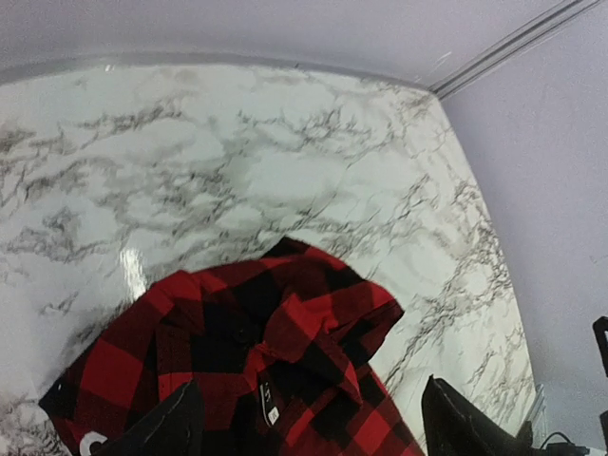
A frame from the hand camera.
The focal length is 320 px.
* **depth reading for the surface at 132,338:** 17.9 cm
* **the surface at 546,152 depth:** 49.2 cm
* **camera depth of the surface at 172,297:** 19.4 cm
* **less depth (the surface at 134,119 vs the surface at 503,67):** the surface at 134,119
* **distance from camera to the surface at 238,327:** 20.5 cm
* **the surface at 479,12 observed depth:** 37.7 cm
